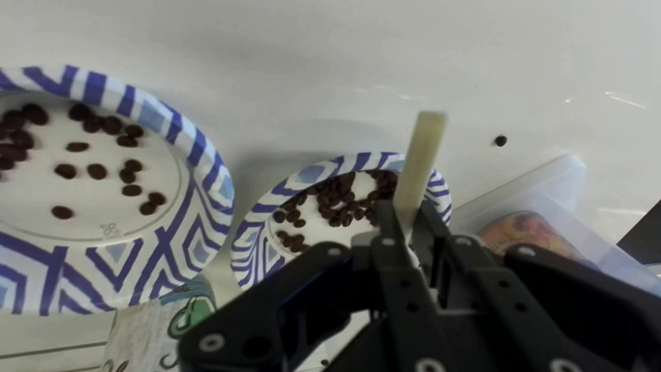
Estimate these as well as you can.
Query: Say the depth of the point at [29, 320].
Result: roughly 25.6 centimetres
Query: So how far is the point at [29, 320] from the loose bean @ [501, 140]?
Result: roughly 34.9 centimetres
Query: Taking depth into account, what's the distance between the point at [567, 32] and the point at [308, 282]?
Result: roughly 23.0 centimetres
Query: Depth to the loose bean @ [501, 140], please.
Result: roughly 27.4 centimetres
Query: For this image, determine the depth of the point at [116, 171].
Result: roughly 20.0 centimetres
